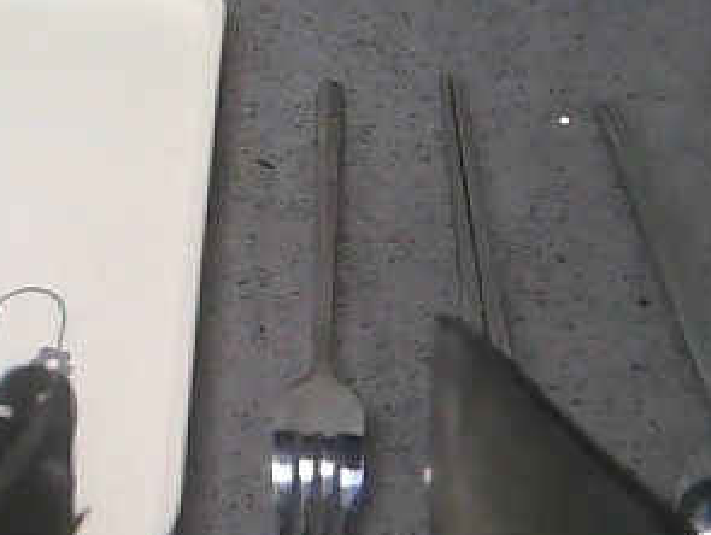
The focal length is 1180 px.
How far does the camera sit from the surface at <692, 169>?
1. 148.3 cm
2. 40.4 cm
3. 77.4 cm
2
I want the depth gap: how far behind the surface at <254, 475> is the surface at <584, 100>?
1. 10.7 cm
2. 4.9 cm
1
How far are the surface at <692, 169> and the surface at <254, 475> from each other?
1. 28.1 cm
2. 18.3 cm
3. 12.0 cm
2
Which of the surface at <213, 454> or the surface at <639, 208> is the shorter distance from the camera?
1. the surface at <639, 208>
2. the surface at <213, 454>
2
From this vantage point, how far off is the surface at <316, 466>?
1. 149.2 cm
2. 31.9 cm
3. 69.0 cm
2
